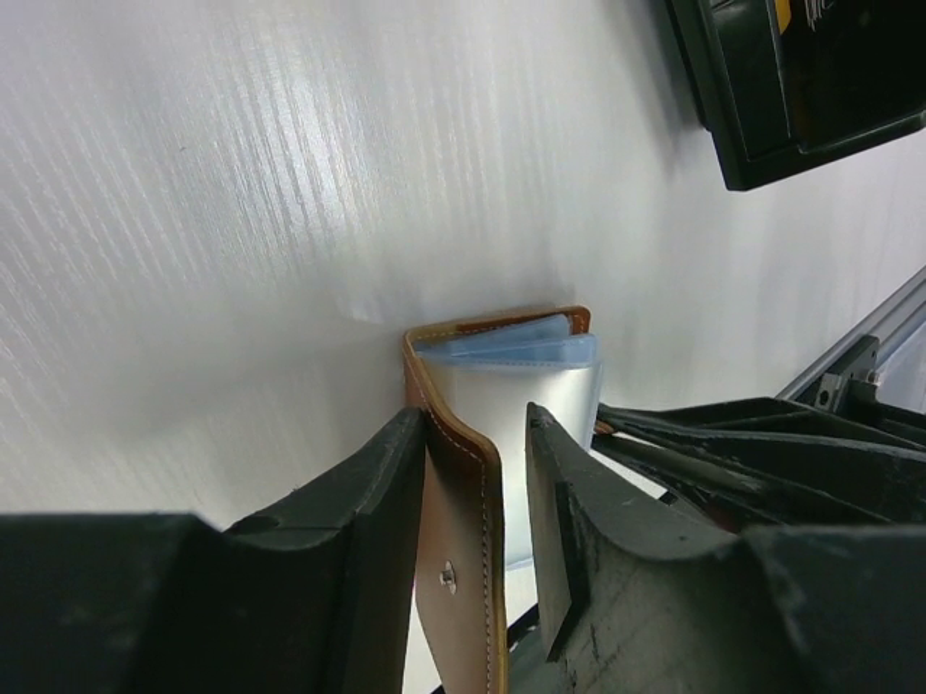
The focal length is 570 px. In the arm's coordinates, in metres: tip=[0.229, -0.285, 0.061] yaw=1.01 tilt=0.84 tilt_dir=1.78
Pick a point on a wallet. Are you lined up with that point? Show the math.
Wallet: at (468, 367)
Spot straight below the gripper: (383, 370)
Offset right in the image ≈ 0.019 m
Offset up in the image ≈ 0.002 m
Image right, in the arm's axes = (cos(yaw), sin(yaw)) = (cos(1.01), sin(1.01)) = (0.532, 0.847)
Image up, in the arm's axes = (-sin(yaw), cos(yaw)) = (-0.847, 0.532)
Move = offset right · image right + offset up · image up = 0.019 · (0.532, 0.847) + 0.002 · (-0.847, 0.532) = (0.008, 0.017) m
New position = tip + move = (0.229, -0.285) + (0.008, 0.017) = (0.237, -0.268) m
Distance to move = √(0.008² + 0.017²) = 0.019 m
Lined up (within 0.02 m)? 0.019 < 0.02, so yes
